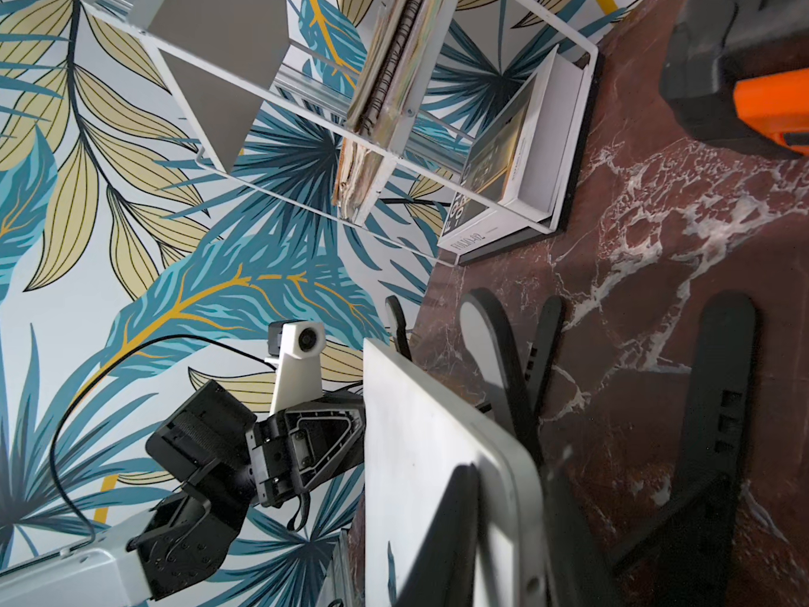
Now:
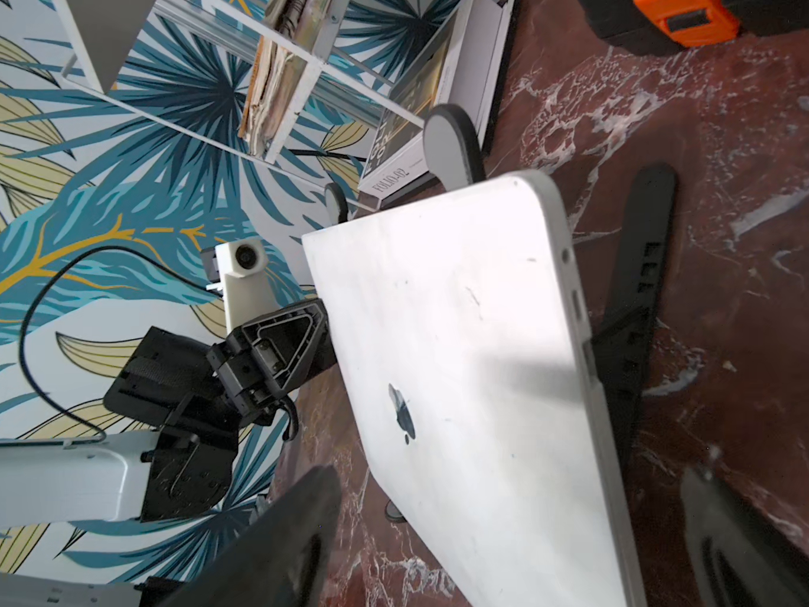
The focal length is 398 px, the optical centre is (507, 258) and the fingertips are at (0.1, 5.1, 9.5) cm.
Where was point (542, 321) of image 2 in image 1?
out of view
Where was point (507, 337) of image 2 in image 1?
out of view
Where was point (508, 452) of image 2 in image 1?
out of view
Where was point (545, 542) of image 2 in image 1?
out of view
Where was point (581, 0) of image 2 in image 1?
[670, 103]
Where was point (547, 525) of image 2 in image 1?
out of view
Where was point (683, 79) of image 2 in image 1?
[805, 190]
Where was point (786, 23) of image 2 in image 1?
out of view
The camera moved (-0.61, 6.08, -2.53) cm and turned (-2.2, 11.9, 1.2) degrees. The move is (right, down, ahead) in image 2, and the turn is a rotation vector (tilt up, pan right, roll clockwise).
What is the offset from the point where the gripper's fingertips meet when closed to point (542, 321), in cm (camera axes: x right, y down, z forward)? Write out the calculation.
In image 1: out of view, so can't triangulate
Estimated depth ~ 10.6 cm
Right of the camera = (x - centre x) * depth / focal length = (542 - 507) * 10.6 / 398 = 0.9 cm
Down from the camera = (y - centre y) * depth / focal length = (321 - 258) * 10.6 / 398 = 1.7 cm
From the fingertips = (right, down, depth) - fingertips = (0.9, 1.7, 10.6) - (0.1, 5.1, 9.5) = (0.8, -3.4, 1.1) cm
Between the fingers? no
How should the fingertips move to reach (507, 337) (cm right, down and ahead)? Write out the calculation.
In image 1: out of view, so can't triangulate
Estimated depth ~ 12.2 cm
Right of the camera = (x - centre x) * depth / focal length = (507 - 507) * 12.2 / 398 = 0.0 cm
Down from the camera = (y - centre y) * depth / focal length = (337 - 258) * 12.2 / 398 = 2.4 cm
From the fingertips = (right, down, depth) - fingertips = (0.0, 2.4, 12.2) - (0.1, 5.1, 9.5) = (-0.1, -2.7, 2.7) cm
Between the fingers? no
